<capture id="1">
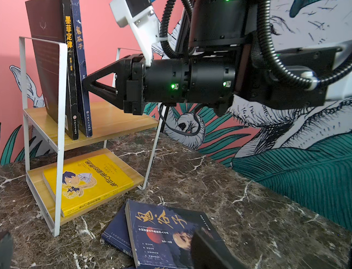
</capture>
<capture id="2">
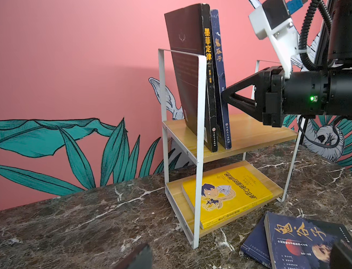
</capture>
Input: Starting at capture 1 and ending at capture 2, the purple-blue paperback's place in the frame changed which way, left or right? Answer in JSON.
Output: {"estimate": "right"}
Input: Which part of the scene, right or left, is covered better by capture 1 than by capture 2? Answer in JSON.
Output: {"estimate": "right"}
